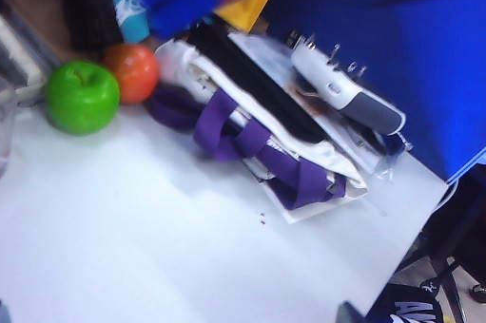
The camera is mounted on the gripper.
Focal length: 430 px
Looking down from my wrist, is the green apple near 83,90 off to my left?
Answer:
Yes.
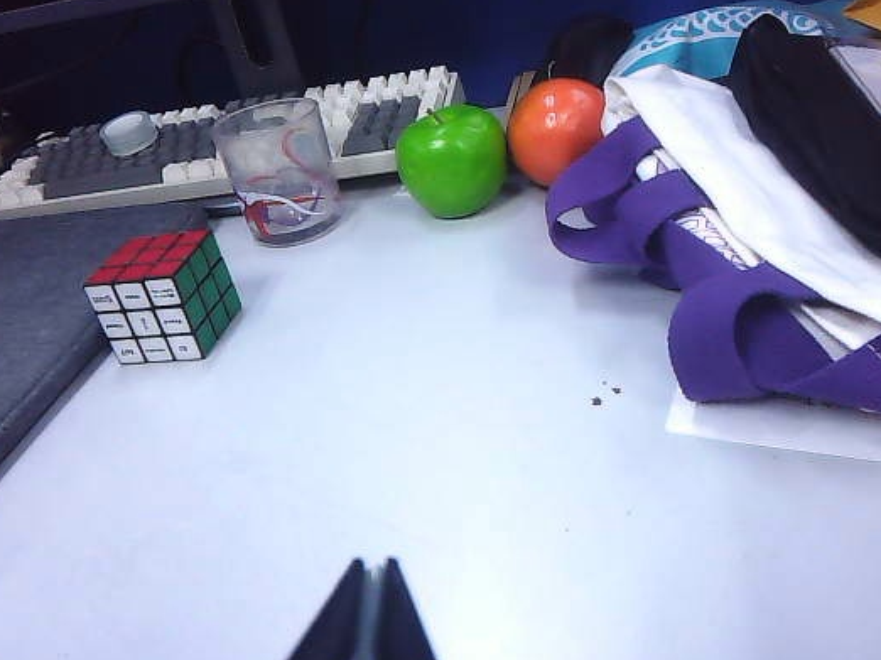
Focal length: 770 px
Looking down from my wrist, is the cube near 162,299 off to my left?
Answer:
Yes.
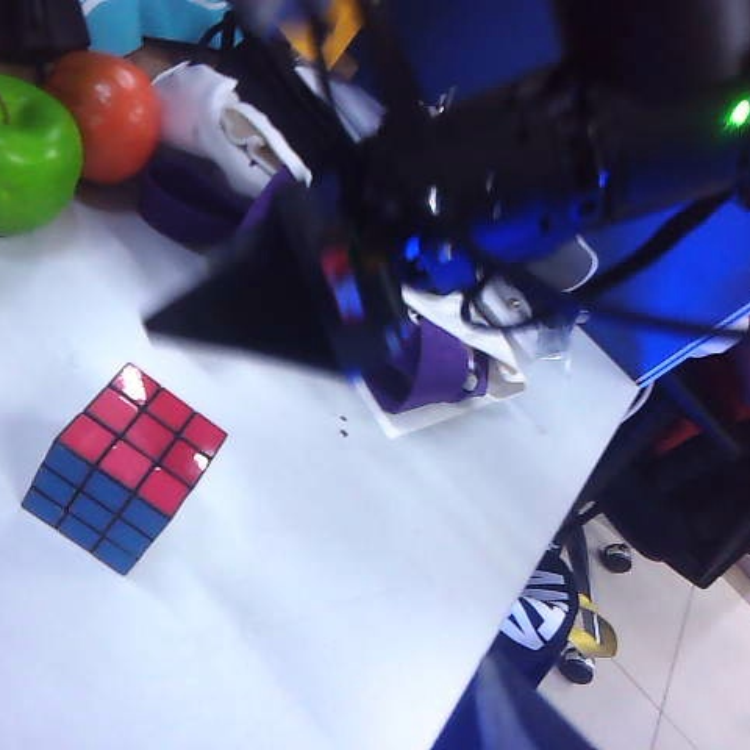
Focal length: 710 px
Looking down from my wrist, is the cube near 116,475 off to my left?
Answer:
Yes.
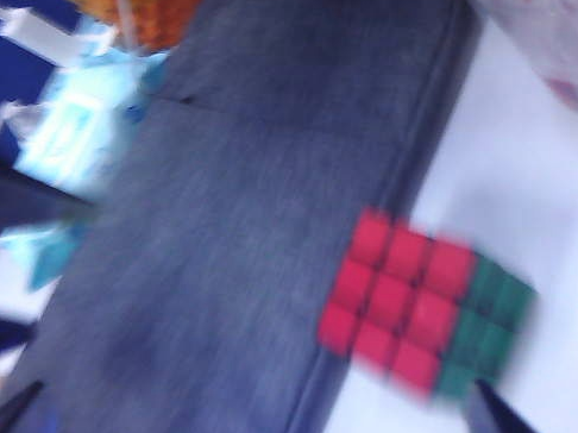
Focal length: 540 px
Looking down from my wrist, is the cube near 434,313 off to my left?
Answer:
No.
